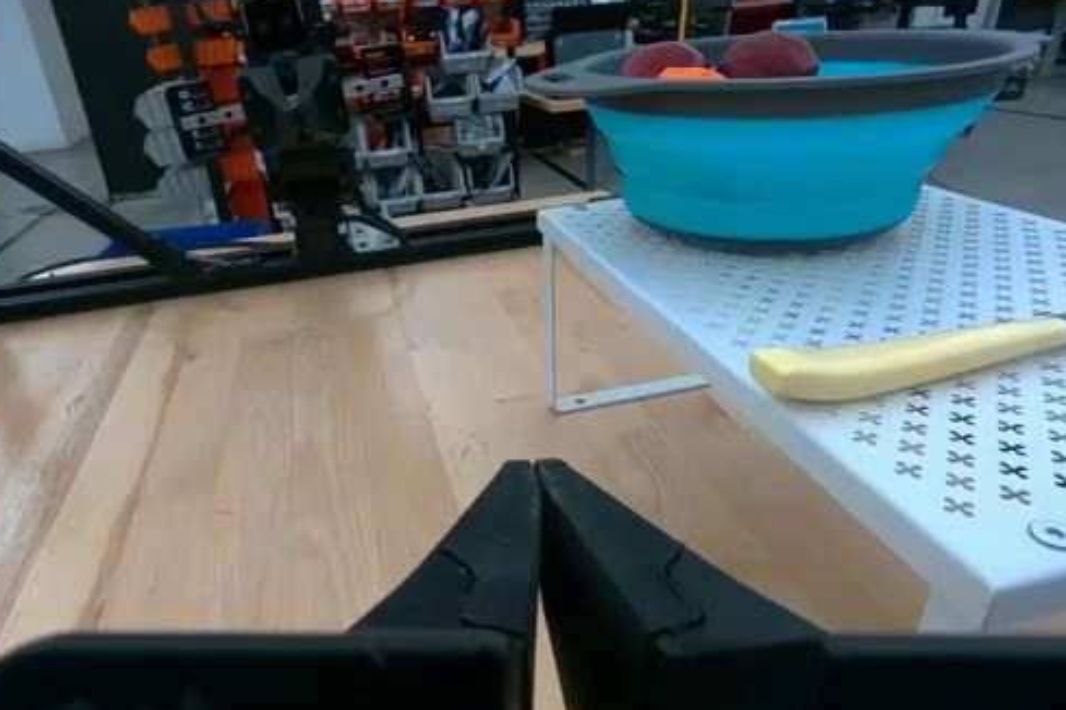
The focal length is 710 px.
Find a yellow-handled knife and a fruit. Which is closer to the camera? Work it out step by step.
Yellow-handled knife: pixel (877, 366), depth: about 21.1 cm
Fruit: pixel (774, 55), depth: about 34.1 cm
Depths: 21.1 < 34.1
Closer: yellow-handled knife
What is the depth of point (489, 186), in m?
2.46
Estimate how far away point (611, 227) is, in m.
0.39
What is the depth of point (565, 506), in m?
0.09
